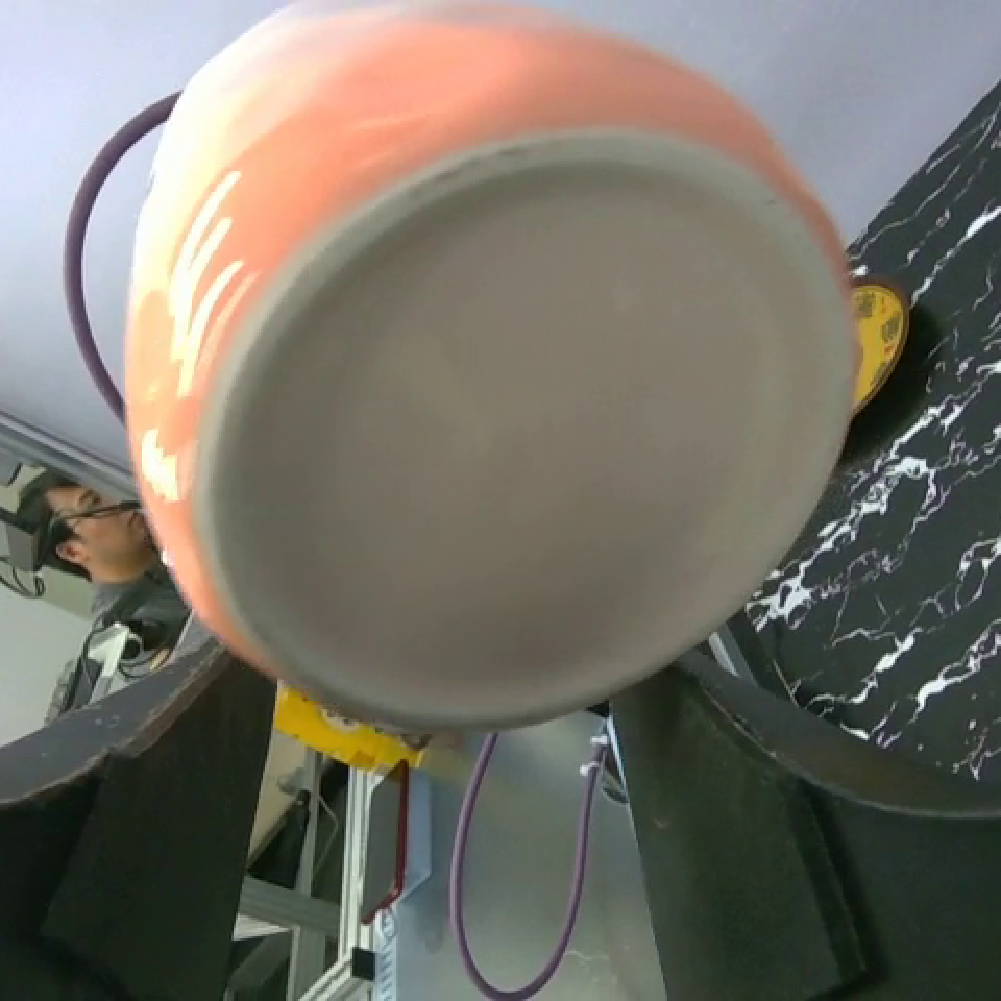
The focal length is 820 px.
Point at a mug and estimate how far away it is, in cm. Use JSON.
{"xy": [505, 397], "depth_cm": 7.4}
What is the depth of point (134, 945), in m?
0.08
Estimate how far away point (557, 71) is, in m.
0.07
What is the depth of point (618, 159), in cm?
6.4
